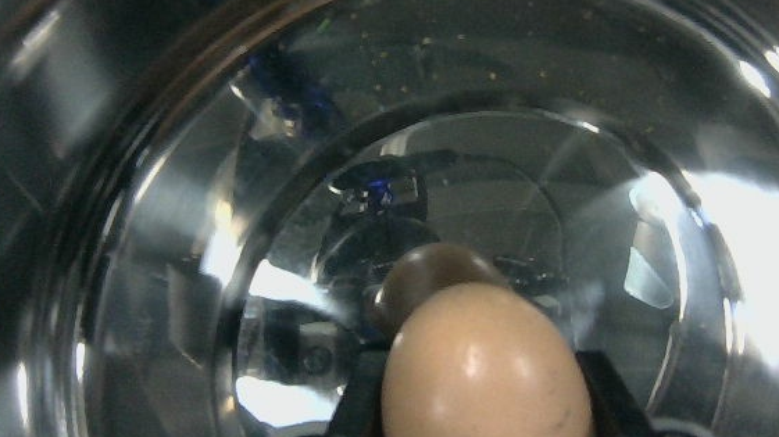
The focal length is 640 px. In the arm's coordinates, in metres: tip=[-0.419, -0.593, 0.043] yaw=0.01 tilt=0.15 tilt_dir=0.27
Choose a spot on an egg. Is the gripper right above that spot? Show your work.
Egg: at (486, 398)
Spot straight below the gripper: (479, 387)
Offset right in the picture: about -0.004 m
Offset up in the picture: about 0.008 m
Picture right, in the arm's axes = (cos(yaw), sin(yaw)) = (cos(0.01), sin(0.01)) = (1.000, 0.010)
Picture up, in the arm's axes = (-sin(yaw), cos(yaw)) = (-0.010, 1.000)
Move = offset right * picture right + offset up * picture up = -0.004 * (1.000, 0.010) + 0.008 * (-0.010, 1.000) = (-0.004, 0.008) m
New position = tip + move = (-0.419, -0.593) + (-0.004, 0.008) = (-0.423, -0.585) m
Length of the move = sqrt((-0.004)^2 + 0.008^2) = 0.009 m
Lined up (within 0.02 m)? 0.009 < 0.02, so yes
